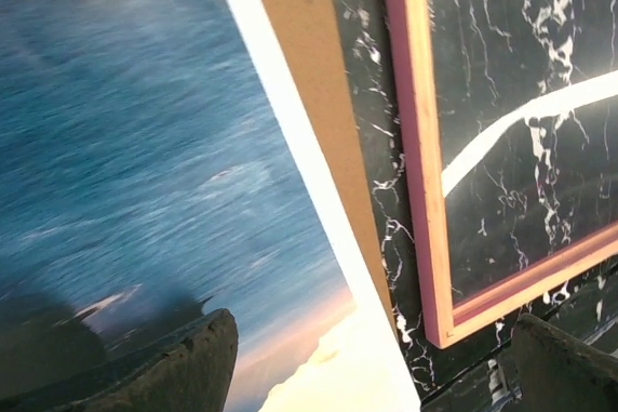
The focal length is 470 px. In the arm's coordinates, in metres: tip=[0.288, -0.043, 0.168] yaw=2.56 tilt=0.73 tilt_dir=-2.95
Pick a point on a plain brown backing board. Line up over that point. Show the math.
Plain brown backing board: at (301, 43)
Where the gripper would land: (235, 209)
Gap right in the picture ≈ 0.046 m
Gap up in the picture ≈ 0.087 m
Picture right, in the arm's axes = (cos(yaw), sin(yaw)) = (cos(2.56), sin(2.56)) = (-0.836, 0.549)
Picture up, in the arm's axes = (-sin(yaw), cos(yaw)) = (-0.549, -0.836)
Move = gap right × picture right + gap up × picture up = 0.046 × (-0.836, 0.549) + 0.087 × (-0.549, -0.836) = (-0.086, -0.047) m
Goal = tip + move = (0.288, -0.043) + (-0.086, -0.047) = (0.202, -0.090) m
Length of the move = √((-0.086)² + (-0.047)²) = 0.098 m
Lined up to begin with (within 0.02 m)? 0.098 ≥ 0.02, so no
